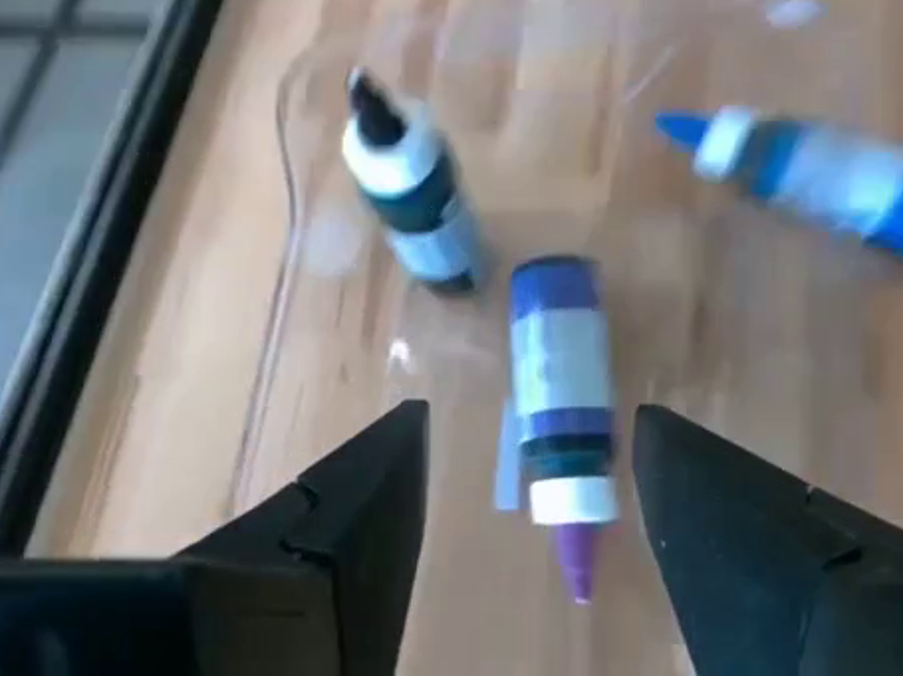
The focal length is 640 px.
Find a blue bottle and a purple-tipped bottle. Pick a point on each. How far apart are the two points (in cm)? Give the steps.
Blue bottle: pixel (866, 187), depth ≈ 23.8 cm
Purple-tipped bottle: pixel (562, 377), depth ≈ 20.9 cm
Difference across the image ≈ 13.6 cm
Depth difference = 23.8 - 20.9 = 2.9 cm
Straight-line distance = √(difference across the image² + depth difference²) = √(13.6² + 2.9²) = 13.9 cm
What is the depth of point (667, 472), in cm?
9.2
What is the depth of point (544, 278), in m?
0.226
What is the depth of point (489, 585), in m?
0.241
